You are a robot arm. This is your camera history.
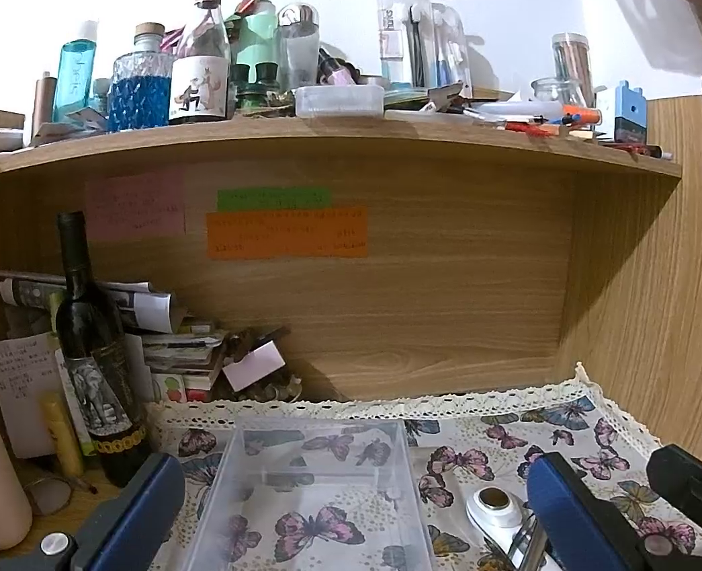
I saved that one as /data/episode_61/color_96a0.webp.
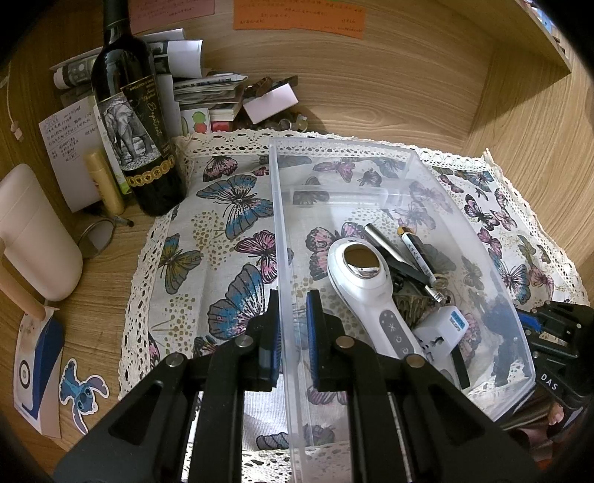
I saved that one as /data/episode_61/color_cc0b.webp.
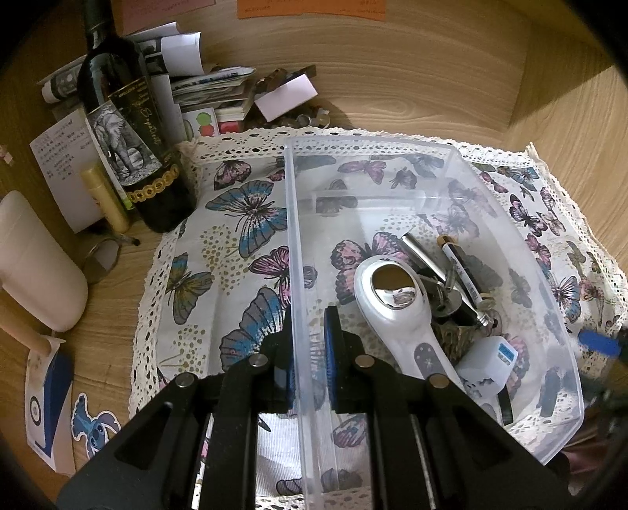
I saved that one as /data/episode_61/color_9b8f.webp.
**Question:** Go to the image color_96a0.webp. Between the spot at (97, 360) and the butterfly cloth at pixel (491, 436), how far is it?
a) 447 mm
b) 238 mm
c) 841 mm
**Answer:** a) 447 mm

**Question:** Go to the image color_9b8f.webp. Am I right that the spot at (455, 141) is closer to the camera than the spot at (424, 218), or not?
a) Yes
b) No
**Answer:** b) No

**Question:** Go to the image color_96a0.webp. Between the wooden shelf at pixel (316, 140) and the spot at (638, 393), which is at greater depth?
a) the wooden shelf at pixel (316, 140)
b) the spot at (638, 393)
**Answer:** b) the spot at (638, 393)

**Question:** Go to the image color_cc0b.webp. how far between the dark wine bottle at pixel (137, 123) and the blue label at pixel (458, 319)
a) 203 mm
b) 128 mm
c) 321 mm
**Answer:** c) 321 mm

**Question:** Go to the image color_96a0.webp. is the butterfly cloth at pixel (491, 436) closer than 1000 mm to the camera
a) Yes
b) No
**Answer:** a) Yes

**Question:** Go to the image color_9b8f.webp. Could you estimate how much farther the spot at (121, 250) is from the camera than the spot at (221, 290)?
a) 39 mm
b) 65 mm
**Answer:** a) 39 mm

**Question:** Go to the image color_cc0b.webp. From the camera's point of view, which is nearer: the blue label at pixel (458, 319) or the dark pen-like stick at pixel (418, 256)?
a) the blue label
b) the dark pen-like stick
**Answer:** a) the blue label

